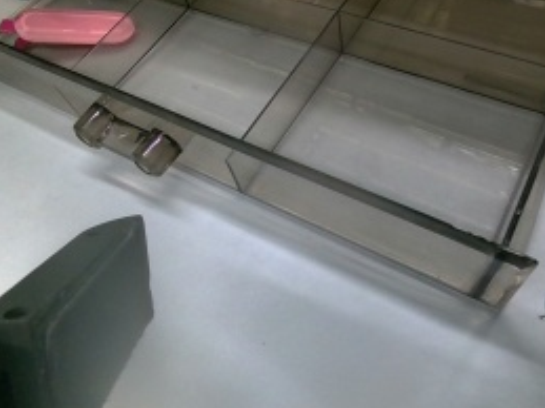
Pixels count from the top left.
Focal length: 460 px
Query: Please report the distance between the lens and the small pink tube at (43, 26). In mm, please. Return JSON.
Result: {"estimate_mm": 179}
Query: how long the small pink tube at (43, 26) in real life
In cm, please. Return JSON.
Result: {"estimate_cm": 5.3}
